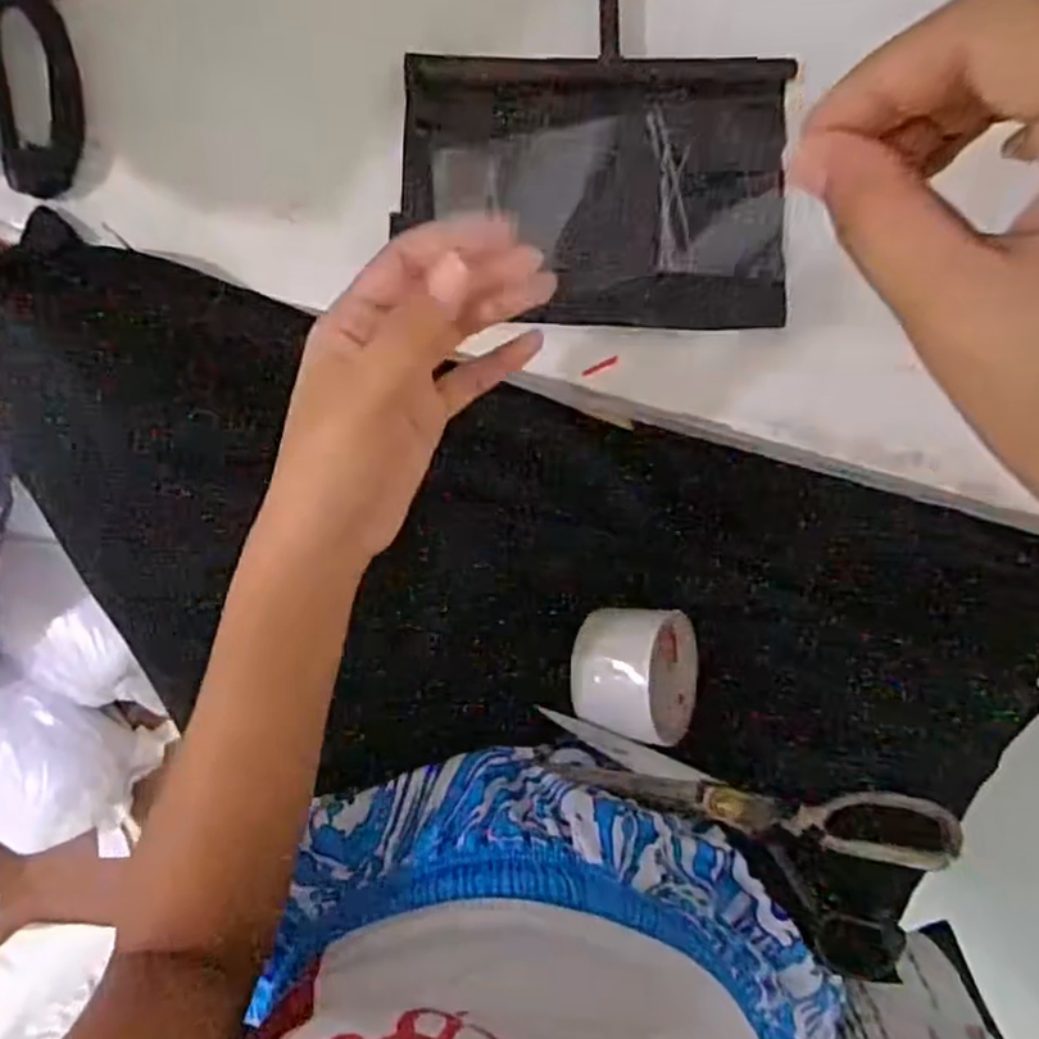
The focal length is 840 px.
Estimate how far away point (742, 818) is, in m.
0.47
